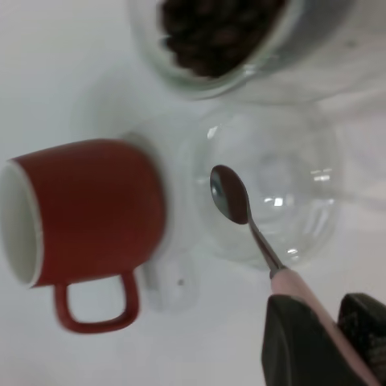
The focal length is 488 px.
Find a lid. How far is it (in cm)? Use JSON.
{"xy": [275, 193], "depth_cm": 24.1}
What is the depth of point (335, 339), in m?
0.119
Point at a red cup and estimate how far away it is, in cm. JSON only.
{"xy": [91, 213], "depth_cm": 28.3}
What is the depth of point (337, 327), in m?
0.124
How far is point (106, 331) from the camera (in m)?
0.314
